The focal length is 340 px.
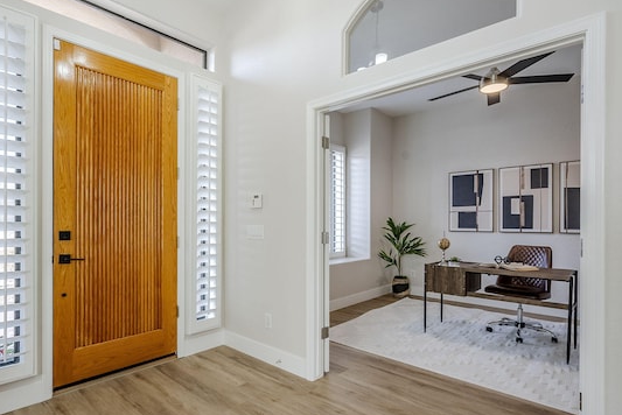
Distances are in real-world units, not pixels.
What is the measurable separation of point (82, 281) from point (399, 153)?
5458 mm

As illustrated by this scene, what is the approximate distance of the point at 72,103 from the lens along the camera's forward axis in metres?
2.53

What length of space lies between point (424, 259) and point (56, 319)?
536cm

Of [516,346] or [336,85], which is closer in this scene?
[336,85]

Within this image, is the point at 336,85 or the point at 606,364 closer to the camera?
the point at 606,364

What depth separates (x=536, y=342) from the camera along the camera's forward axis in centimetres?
377

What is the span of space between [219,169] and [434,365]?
9.18 feet

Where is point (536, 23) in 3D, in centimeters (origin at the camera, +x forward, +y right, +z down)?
(190, 117, -96)

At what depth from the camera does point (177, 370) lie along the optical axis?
284cm

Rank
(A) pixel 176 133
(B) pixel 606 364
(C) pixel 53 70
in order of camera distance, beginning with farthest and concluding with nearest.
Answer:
(A) pixel 176 133 → (C) pixel 53 70 → (B) pixel 606 364

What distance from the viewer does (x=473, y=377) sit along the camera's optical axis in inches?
113

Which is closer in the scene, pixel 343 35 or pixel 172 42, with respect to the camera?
pixel 343 35

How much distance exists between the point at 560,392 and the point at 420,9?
9.81 ft

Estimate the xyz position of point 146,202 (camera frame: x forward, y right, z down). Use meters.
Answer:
(2.96, -1.48, -0.04)

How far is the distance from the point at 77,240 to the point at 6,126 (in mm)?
901

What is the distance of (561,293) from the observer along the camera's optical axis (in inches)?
192

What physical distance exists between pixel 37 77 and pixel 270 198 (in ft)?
6.38

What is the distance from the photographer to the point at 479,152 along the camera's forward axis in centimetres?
561

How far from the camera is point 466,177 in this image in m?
5.70

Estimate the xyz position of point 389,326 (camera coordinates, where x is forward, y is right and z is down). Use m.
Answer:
(4.21, 0.96, 1.49)

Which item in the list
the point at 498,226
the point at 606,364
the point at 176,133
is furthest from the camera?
the point at 498,226

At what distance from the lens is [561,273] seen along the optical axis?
3472mm

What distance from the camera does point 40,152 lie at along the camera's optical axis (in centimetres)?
235
